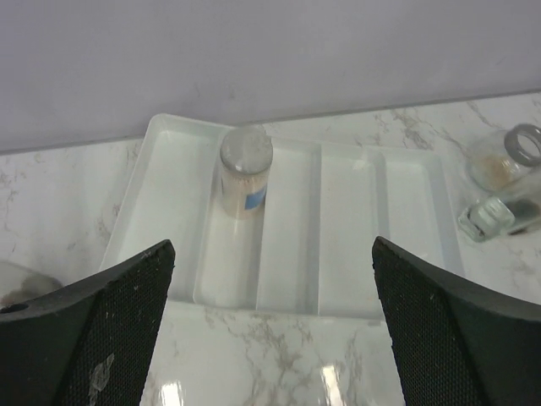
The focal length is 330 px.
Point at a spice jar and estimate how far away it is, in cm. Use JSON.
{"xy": [247, 145], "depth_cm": 36.3}
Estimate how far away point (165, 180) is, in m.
0.50
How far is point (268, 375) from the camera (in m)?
0.42
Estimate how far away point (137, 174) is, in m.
0.47
